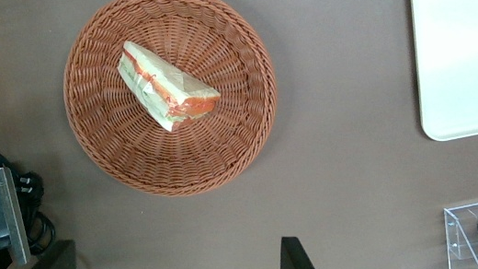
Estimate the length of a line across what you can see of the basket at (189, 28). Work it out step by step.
Physical span: about 28.9 cm
Edges: (64, 91), (276, 91)
Span in pixels = 276 - 64 = 212 px
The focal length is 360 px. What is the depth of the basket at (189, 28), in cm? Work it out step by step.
Depth = focal length * physical span / span in pixels = 360 * 28.9 / 212 = 49.1 cm
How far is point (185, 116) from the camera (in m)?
0.436
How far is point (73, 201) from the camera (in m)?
0.578
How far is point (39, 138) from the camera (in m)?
0.556
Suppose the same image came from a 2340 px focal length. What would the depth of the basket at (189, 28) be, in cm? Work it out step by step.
Depth = focal length * physical span / span in pixels = 2340 * 28.9 / 212 = 319.0 cm
